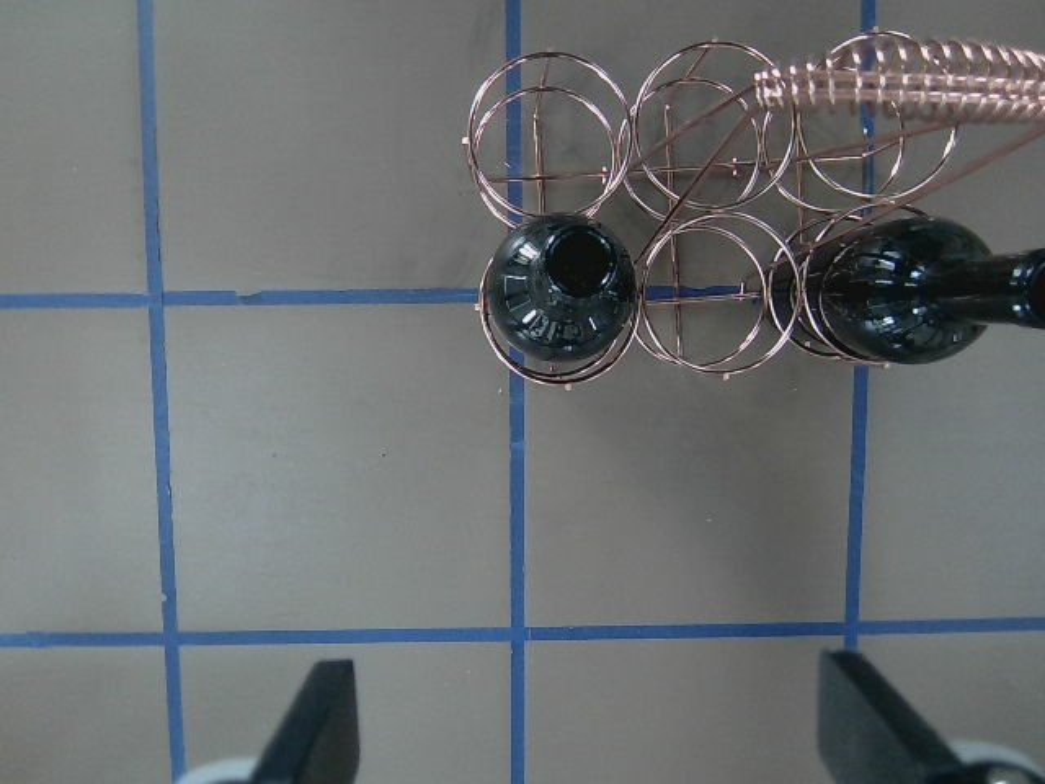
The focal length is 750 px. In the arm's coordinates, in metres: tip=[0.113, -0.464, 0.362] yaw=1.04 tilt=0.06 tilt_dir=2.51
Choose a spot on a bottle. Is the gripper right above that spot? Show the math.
Bottle: at (560, 281)
Spot straight below the gripper: (542, 455)
Gap right in the picture ≈ 0.002 m
Gap up in the picture ≈ 0.093 m
Picture right, in the arm's axes = (cos(yaw), sin(yaw)) = (cos(1.04), sin(1.04)) = (0.506, 0.862)
Picture up, in the arm's axes = (-sin(yaw), cos(yaw)) = (-0.862, 0.506)
Move = gap right × picture right + gap up × picture up = 0.002 × (0.506, 0.862) + 0.093 × (-0.862, 0.506) = (-0.079, 0.049) m
New position = tip + move = (0.113, -0.464) + (-0.079, 0.049) = (0.034, -0.415) m
Distance to move = √((-0.079)² + 0.049²) = 0.093 m
Lined up (within 0.02 m)? 0.093 ≥ 0.02, so no
